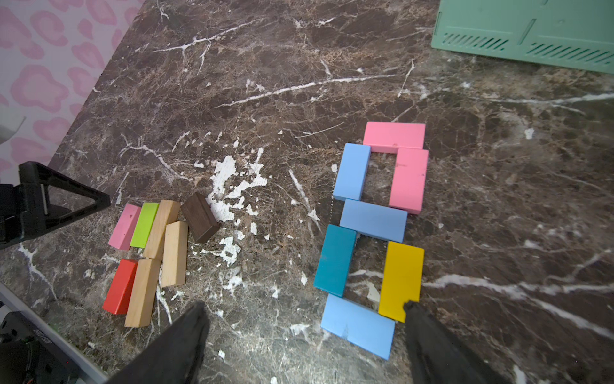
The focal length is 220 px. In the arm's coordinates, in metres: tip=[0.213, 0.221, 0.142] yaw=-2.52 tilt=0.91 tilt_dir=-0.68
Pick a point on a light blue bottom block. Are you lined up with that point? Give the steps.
Light blue bottom block: at (359, 327)
Spot straight below the gripper: (345, 302)
Gap right in the picture ≈ 0.010 m
Gap up in the picture ≈ -0.018 m
Picture right, in the arm's axes = (cos(yaw), sin(yaw)) = (cos(-2.52), sin(-2.52)) = (-0.813, -0.582)
Picture up, in the arm's axes = (-sin(yaw), cos(yaw)) = (0.582, -0.813)
Move = gap right · picture right + gap up · picture up = 0.010 · (-0.813, -0.582) + (-0.018) · (0.582, -0.813) = (-0.019, 0.009) m
Target = tip + move = (0.213, 0.221) + (-0.019, 0.009) = (0.194, 0.230) m
Length of the move = √((-0.019)² + 0.009²) = 0.021 m
Lined up (within 0.02 m)? 0.021 ≥ 0.02, so no
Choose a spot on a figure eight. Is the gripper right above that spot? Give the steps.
Figure eight: at (373, 220)
Spot straight below the gripper: (345, 302)
Gap right in the picture ≈ 0.031 m
Gap up in the picture ≈ 0.070 m
Picture right, in the arm's axes = (cos(yaw), sin(yaw)) = (cos(-2.52), sin(-2.52)) = (-0.813, -0.582)
Picture up, in the arm's axes = (-sin(yaw), cos(yaw)) = (0.582, -0.813)
Move = gap right · picture right + gap up · picture up = 0.031 · (-0.813, -0.582) + 0.070 · (0.582, -0.813) = (0.016, -0.075) m
Target = tip + move = (0.213, 0.221) + (0.016, -0.075) = (0.229, 0.146) m
Length of the move = √(0.016² + (-0.075)²) = 0.077 m
Lined up (within 0.02 m)? 0.077 ≥ 0.02, so no
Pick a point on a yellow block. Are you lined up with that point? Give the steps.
Yellow block: at (402, 276)
Spot straight below the gripper: (345, 302)
Gap right in the picture ≈ 0.051 m
Gap up in the picture ≈ 0.021 m
Picture right, in the arm's axes = (cos(yaw), sin(yaw)) = (cos(-2.52), sin(-2.52)) = (-0.813, -0.582)
Picture up, in the arm's axes = (-sin(yaw), cos(yaw)) = (0.582, -0.813)
Move = gap right · picture right + gap up · picture up = 0.051 · (-0.813, -0.582) + 0.021 · (0.582, -0.813) = (-0.029, -0.047) m
Target = tip + move = (0.213, 0.221) + (-0.029, -0.047) = (0.184, 0.174) m
Length of the move = √((-0.029)² + (-0.047)²) = 0.055 m
Lined up (within 0.02 m)? 0.055 ≥ 0.02, so no
